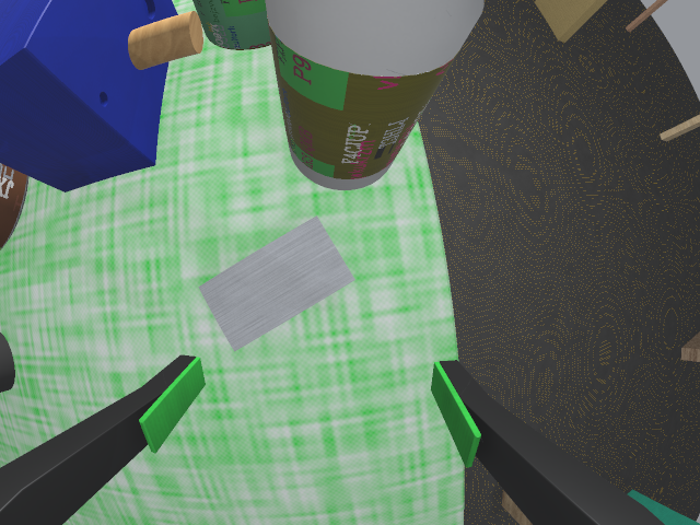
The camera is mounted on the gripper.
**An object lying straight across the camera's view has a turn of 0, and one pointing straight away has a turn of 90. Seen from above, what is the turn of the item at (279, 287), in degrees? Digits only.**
31

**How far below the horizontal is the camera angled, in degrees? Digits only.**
82

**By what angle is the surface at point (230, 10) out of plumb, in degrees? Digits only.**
0

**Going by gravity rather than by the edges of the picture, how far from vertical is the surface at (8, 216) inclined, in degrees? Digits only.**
0

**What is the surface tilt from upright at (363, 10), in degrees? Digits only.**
26

